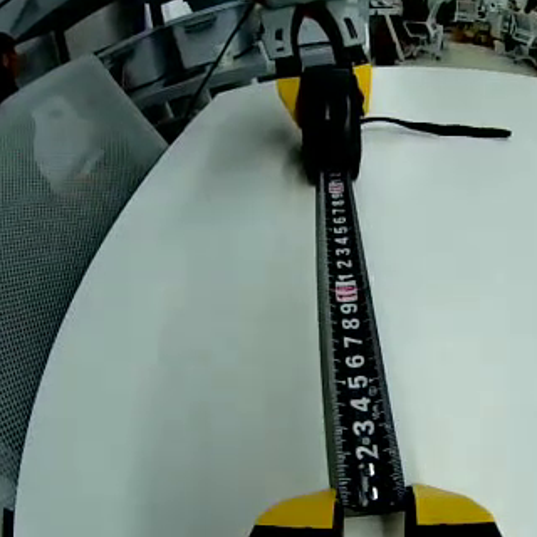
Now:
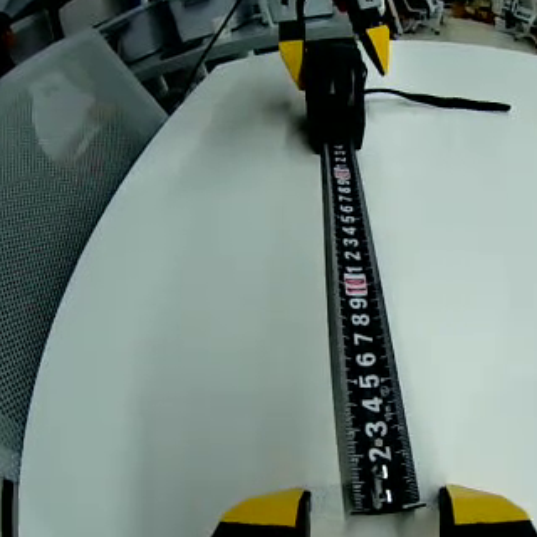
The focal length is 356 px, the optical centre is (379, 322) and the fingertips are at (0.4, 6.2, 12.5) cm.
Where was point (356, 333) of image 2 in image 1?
[346, 336]
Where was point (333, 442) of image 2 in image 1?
[322, 440]
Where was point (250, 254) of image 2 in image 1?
[245, 285]
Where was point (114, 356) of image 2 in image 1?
[112, 384]
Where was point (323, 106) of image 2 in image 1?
[318, 134]
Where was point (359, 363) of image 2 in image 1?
[349, 364]
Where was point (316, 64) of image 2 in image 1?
[312, 93]
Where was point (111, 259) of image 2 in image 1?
[110, 285]
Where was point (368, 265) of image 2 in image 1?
[359, 272]
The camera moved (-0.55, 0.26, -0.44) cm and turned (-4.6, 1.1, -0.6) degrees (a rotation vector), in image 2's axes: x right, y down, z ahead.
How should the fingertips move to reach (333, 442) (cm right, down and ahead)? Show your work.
In image 1: (322, 440)
Lens distortion: too large to triangulate
Estimated depth ~ 13.7 cm
Right of the camera ~ -1.9 cm
Down from the camera ~ 4.8 cm
From the fingertips = (right, down, depth) - fingertips = (-1.9, 4.8, 13.7) - (0.4, 6.2, 12.5) = (-2.3, -1.4, 1.2) cm
Between the fingers? maybe
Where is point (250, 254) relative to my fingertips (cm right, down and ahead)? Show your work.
In image 1: (245, 285)
Lens distortion: small
Without the rotation = (245, 285) rotated by (4.6, -1.1, 0.6) degrees = (236, 254)
Shift in x = 236 - 250 = -14 px
Pixels from centre = 236 - 379 = -143 px
Depth = (focal length * move right - pixels from centre * move ahead) / shift = (356 * (-0.55) - (-143) * (-0.44)) / (-14) = (-195.8 - 62.92) / (-14) = -258.72 / (-14) = 18.5 cm
Right of the camera ~ -7.1 cm
Down from the camera ~ -3.8 cm
From the fingertips = (right, down, depth) - fingertips = (-7.1, -3.8, 18.5) - (0.4, 6.2, 12.5) = (-7.5, -10.0, 6.0) cm
Between the fingers? no
